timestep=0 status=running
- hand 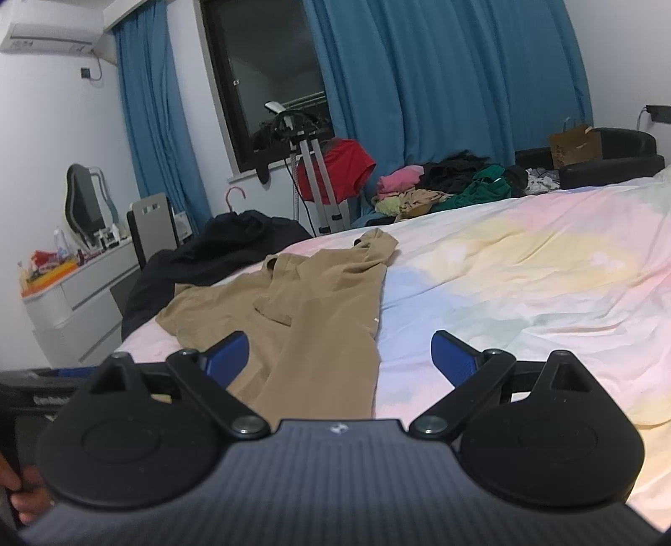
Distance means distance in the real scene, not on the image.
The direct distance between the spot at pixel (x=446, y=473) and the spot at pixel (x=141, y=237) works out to 155 cm.
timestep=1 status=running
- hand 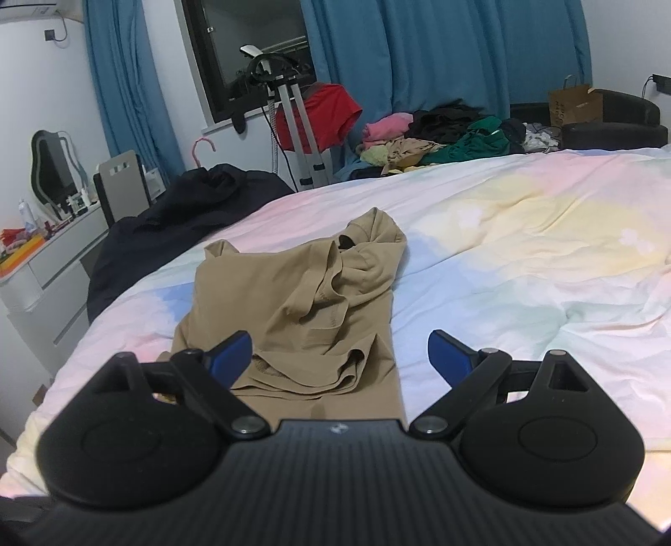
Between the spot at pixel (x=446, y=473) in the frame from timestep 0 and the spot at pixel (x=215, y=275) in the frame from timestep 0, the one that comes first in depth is the spot at pixel (x=446, y=473) in the frame from timestep 0.
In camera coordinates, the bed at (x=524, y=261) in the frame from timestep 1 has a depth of 37 cm.
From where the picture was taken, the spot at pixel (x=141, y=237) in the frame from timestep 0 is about 125 cm away.
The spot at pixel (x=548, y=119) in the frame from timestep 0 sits 141 cm from the camera.
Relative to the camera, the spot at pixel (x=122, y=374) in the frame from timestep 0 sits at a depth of 7 cm.
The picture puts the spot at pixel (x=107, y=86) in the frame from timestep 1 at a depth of 134 cm.
